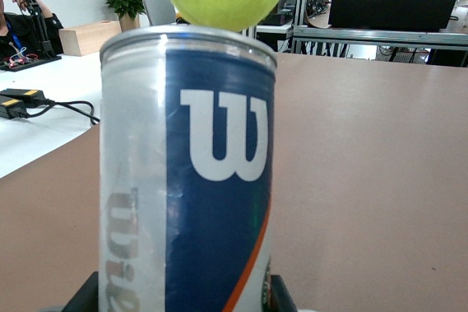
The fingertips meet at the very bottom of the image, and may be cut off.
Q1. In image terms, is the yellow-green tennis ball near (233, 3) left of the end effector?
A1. nope

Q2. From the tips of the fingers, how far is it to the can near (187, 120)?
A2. about 10.2 centimetres

